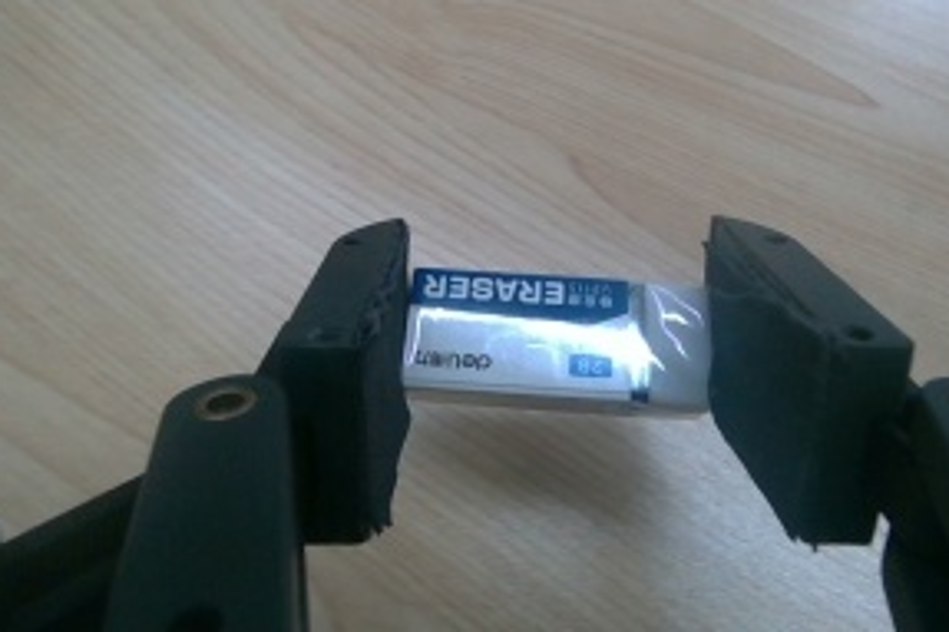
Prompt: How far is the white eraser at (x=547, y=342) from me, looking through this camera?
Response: 8.7 cm

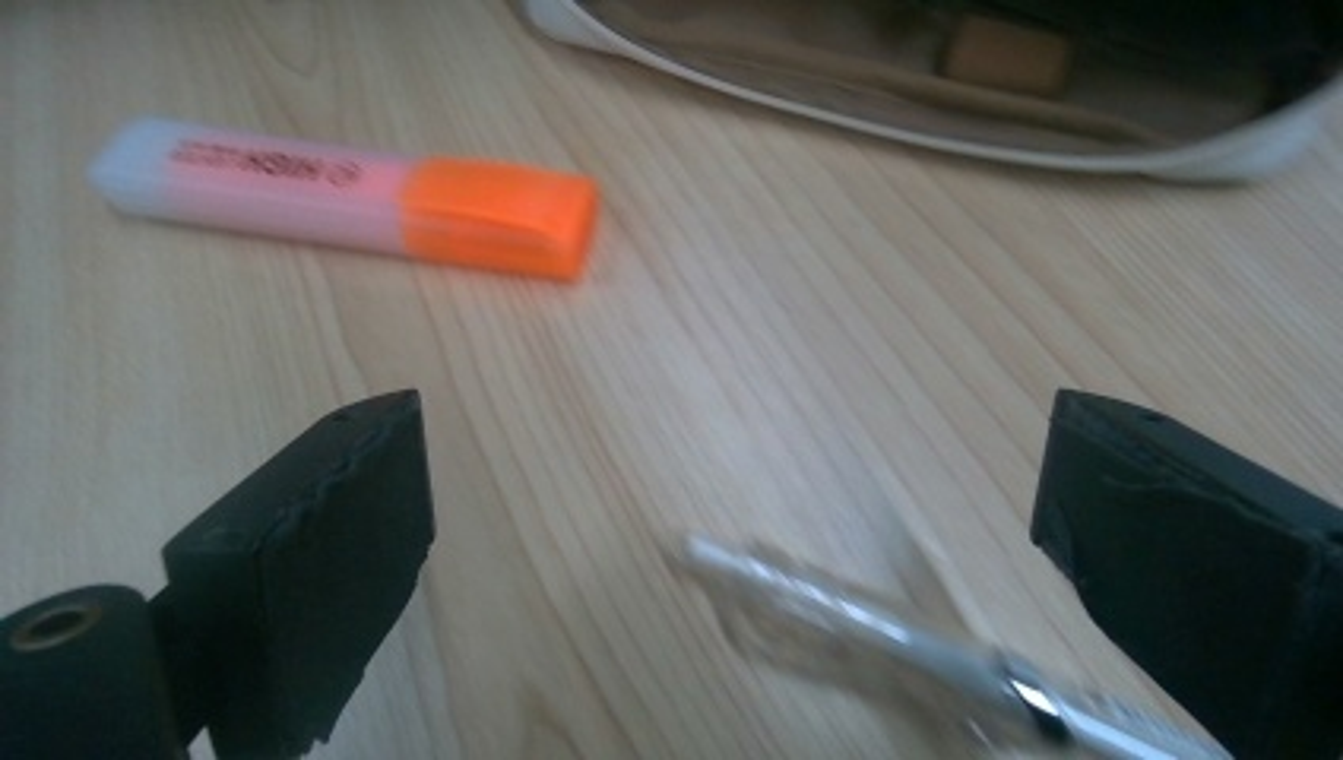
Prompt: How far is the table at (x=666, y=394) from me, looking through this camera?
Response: 14.1 cm

